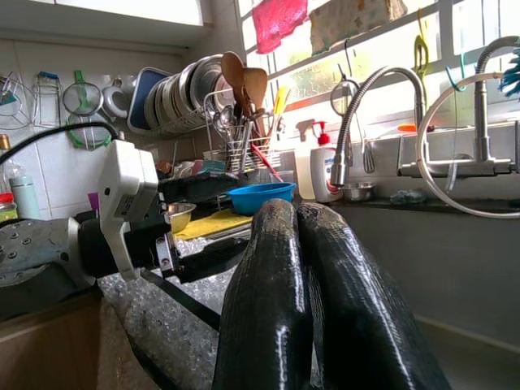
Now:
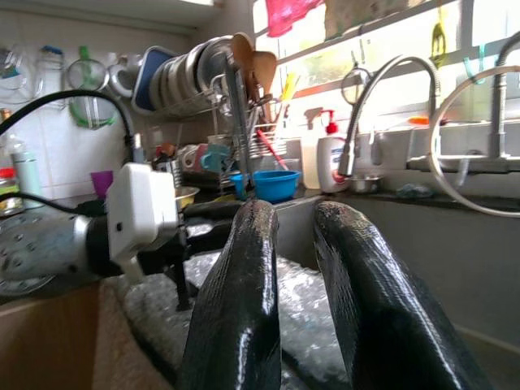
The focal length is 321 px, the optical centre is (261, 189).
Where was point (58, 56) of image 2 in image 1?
[54, 81]
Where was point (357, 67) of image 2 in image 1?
[345, 79]
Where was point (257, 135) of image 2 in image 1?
[251, 149]
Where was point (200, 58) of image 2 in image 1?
[192, 76]
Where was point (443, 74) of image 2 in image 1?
[427, 83]
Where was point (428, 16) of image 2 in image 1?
[409, 28]
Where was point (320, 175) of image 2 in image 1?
[315, 185]
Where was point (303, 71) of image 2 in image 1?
[293, 85]
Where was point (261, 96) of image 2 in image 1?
[253, 111]
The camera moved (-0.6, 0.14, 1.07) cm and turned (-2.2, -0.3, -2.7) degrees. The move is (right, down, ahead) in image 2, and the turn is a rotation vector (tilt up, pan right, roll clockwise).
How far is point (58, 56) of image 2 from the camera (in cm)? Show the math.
Match in image 1: (54, 81)
Lens distortion: small
With the camera's turn undone = (54, 81) rotated by (2.2, 0.3, 2.7) degrees = (59, 58)
Shift in y = 58 - 56 = 2 px, too small to triangulate
Depth ~ 99.8 cm
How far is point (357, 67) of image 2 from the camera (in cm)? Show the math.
Match in image 1: (345, 79)
Lens distortion: small
With the camera's turn undone = (345, 79) rotated by (2.2, 0.3, 2.7) degrees = (353, 69)
Shift in x = 353 - 357 = -4 px, too small to triangulate
Depth ~ 71.5 cm
